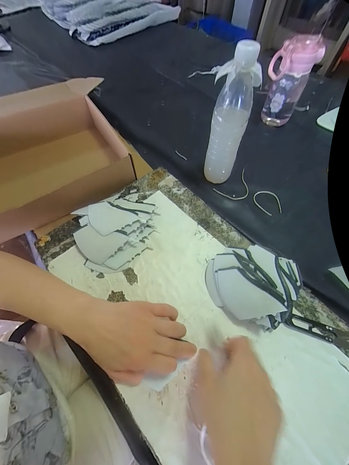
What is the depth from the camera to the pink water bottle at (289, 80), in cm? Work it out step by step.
Edges: (314, 34), (265, 124)
Physical size across the view ~ 26.5 cm
Size in pixels = sqrt((314 - 265)**2 + (124 - 34)**2) = 102 px
Focal length ~ 190 px
Depth = focal length * physical size / size in pixels = 190 * 26.5 / 102 = 49.4 cm
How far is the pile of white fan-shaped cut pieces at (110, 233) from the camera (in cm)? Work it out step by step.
Edges: (72, 213), (156, 213)
Physical size across the view ~ 15.1 cm
Size in pixels = 156 - 72 = 84 px
Depth = focal length * physical size / size in pixels = 190 * 15.1 / 84 = 34.2 cm
